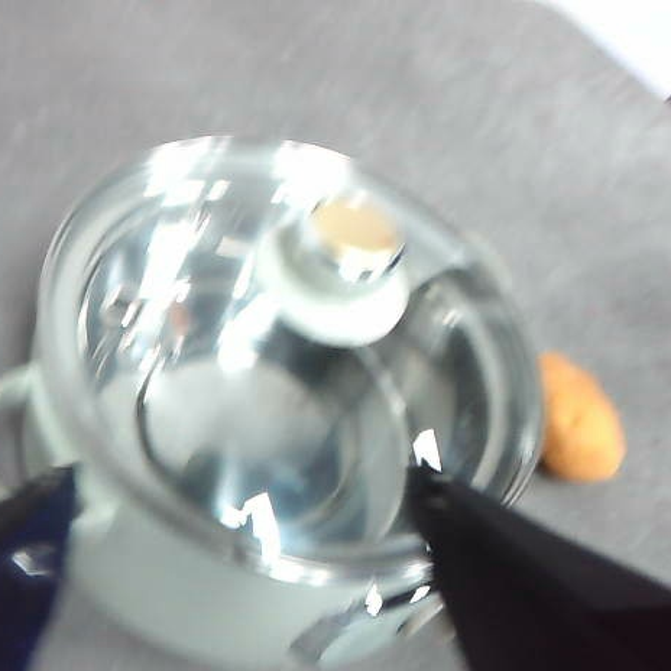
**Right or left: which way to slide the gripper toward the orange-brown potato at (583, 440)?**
Relative to my fingers, the orange-brown potato at (583, 440) is on my right.

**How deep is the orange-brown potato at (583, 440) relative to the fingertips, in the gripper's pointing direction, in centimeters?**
The orange-brown potato at (583, 440) lies ahead of the gripper tips, along the gripper axis, by 26.3 centimeters.

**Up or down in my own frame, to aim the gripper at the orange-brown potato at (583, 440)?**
In the end effector's frame, the vertical direction toward the orange-brown potato at (583, 440) is down.

